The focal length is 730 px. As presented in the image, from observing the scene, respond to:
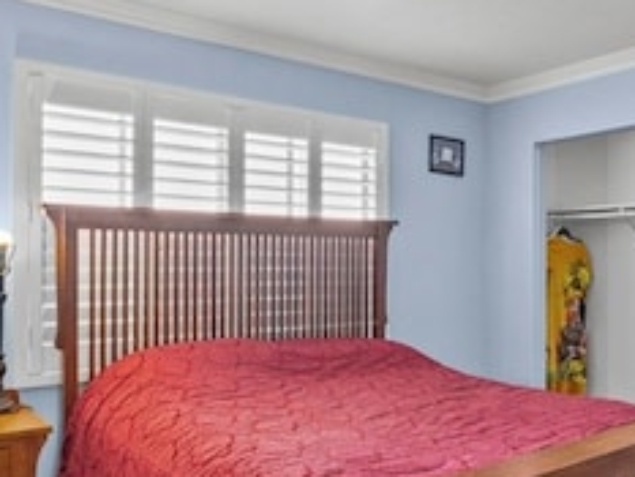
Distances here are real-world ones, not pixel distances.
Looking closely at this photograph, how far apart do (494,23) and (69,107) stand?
193 cm

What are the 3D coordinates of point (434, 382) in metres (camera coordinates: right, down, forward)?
(0.52, 0.62, 3.08)

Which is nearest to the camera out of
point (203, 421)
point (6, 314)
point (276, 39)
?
point (203, 421)

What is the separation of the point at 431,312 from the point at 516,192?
36.4 inches

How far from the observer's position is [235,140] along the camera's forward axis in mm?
3653

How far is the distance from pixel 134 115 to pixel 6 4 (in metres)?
0.63

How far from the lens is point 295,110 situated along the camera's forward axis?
151 inches

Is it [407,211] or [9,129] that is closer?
[9,129]

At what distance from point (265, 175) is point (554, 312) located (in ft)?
6.97

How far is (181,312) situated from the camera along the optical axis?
11.1 feet

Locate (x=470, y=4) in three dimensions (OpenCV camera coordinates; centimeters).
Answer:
(69, -103, 318)

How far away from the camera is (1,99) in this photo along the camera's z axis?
311cm

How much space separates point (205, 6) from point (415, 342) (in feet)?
7.07

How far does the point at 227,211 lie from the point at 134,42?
0.86m

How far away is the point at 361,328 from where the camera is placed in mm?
3888

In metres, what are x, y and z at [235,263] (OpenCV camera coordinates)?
(-0.37, 0.12, 3.55)

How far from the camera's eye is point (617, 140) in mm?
4689

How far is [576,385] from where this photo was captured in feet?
15.1

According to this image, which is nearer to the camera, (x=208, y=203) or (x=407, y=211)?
(x=208, y=203)

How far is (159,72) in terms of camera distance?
3493 mm

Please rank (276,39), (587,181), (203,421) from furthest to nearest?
(587,181)
(276,39)
(203,421)

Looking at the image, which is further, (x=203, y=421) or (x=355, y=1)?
(x=355, y=1)

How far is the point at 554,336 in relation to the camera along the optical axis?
4.55 m
